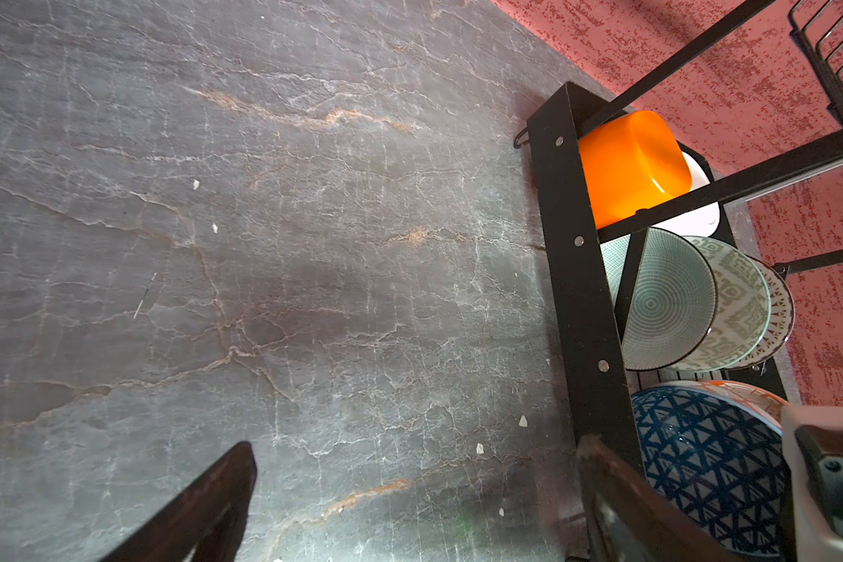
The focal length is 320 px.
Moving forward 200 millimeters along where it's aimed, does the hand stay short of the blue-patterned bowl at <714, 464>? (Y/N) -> N
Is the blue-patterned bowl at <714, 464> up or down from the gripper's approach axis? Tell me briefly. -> Move down.
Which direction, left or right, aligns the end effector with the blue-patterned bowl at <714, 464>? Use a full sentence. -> Relative to the gripper, the blue-patterned bowl at <714, 464> is on the right.
